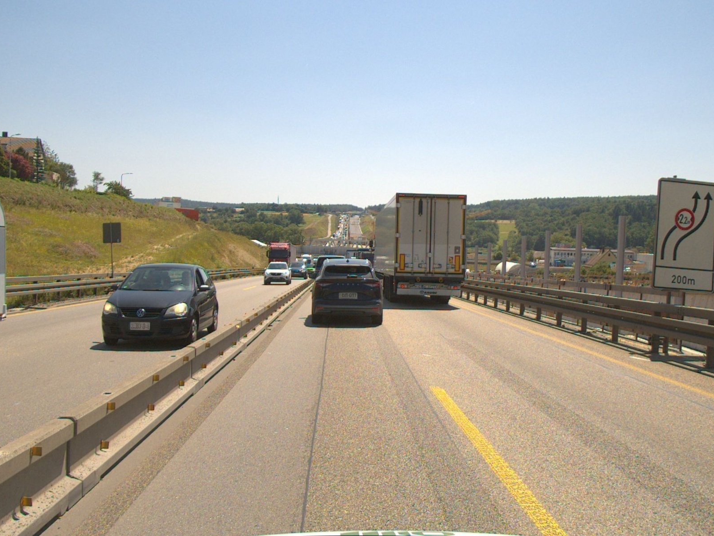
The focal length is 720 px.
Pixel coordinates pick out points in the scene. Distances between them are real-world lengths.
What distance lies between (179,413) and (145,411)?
1.07 m

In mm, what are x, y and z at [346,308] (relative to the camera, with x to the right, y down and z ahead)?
(-266, 931, 17224)

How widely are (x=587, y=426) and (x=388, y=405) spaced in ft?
6.86

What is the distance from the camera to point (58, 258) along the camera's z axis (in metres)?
54.3

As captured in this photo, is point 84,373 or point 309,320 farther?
point 309,320

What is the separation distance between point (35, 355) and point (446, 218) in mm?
17039

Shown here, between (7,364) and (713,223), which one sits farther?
(713,223)

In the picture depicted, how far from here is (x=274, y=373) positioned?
32.7ft

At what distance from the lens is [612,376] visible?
10351 mm

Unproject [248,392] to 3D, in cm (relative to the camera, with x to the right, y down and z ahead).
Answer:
(-130, 142, 865)

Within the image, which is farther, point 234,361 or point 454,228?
point 454,228

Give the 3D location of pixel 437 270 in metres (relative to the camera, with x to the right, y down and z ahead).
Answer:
(2.92, 0.08, 26.08)

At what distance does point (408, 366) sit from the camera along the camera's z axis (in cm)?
1088

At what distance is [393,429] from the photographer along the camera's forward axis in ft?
22.0

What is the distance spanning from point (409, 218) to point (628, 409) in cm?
1836

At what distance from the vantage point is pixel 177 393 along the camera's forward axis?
763 centimetres

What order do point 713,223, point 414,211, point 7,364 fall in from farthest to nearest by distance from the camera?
point 414,211
point 713,223
point 7,364

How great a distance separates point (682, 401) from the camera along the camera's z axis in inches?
335

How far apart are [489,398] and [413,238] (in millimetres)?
17754

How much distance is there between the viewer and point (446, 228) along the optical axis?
26052 mm

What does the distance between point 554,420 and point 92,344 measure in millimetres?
8988

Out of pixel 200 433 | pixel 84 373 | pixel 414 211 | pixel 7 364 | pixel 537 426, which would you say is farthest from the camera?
pixel 414 211

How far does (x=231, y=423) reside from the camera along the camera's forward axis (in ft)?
22.7
